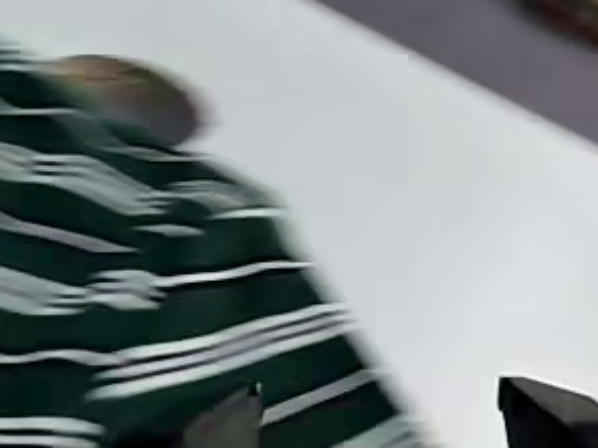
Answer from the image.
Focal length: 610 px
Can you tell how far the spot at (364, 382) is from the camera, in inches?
The camera is 7.4 inches from the spot at (364, 382).

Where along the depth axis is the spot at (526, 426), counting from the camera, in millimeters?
The depth is 84 millimeters.

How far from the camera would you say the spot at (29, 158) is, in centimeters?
22.9 centimeters, roughly.

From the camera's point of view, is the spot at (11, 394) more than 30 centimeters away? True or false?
False

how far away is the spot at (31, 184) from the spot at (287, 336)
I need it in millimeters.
roughly 96 millimeters

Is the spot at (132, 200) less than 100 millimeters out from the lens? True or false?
False

